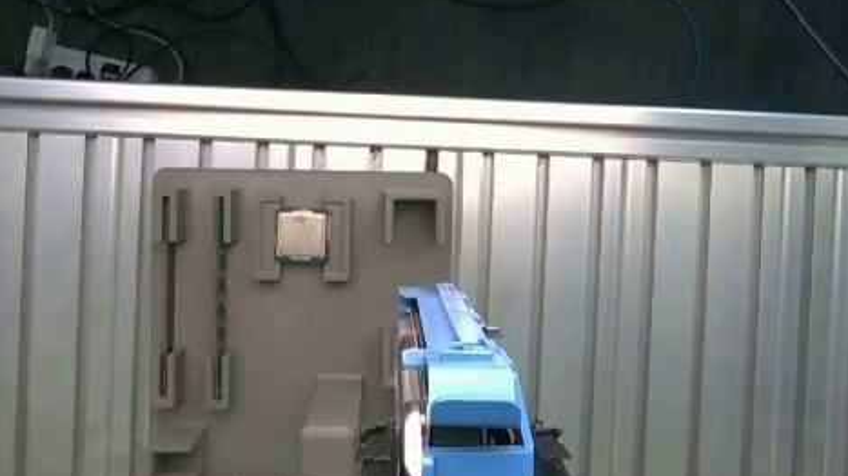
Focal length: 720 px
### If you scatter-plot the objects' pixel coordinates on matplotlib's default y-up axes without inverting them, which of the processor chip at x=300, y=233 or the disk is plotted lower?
the processor chip

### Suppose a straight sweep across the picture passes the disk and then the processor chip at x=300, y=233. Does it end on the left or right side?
left

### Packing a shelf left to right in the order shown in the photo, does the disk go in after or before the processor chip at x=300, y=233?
after

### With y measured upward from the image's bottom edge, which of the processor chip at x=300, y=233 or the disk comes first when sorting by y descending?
the processor chip

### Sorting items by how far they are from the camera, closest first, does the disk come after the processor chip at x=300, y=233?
no

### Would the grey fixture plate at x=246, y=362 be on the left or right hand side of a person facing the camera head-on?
right

